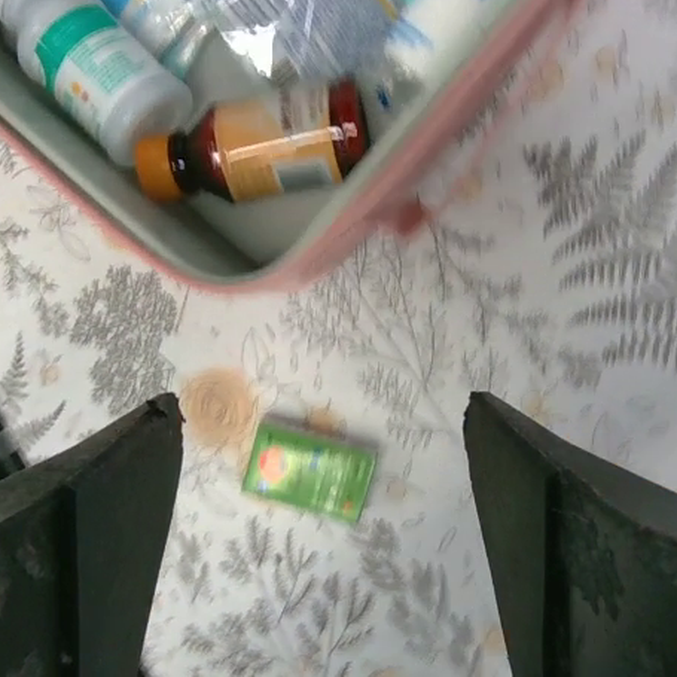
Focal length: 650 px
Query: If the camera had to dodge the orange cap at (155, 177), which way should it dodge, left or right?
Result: Right
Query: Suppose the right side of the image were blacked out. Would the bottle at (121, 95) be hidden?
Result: No
